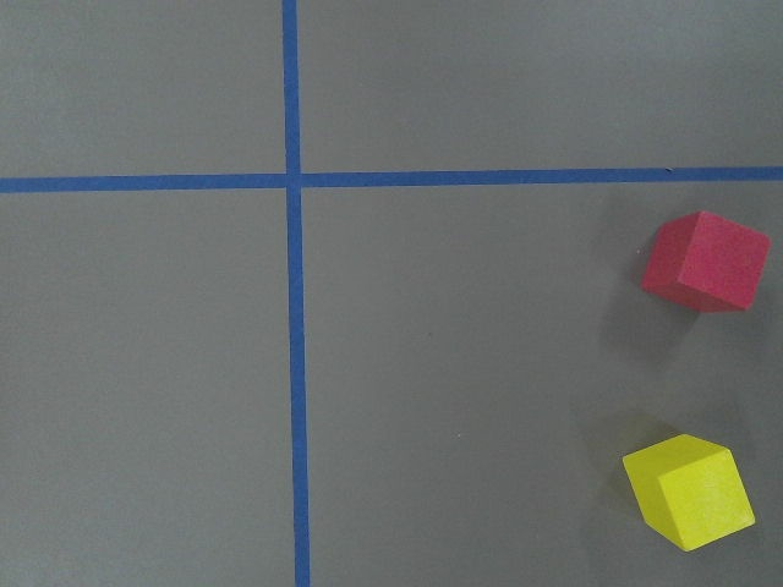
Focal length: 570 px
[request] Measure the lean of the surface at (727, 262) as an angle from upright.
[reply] 88°
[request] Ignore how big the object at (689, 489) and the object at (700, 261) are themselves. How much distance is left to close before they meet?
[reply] 8 centimeters
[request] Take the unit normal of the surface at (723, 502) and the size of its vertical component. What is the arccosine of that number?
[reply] 2°
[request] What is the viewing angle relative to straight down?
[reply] 4°
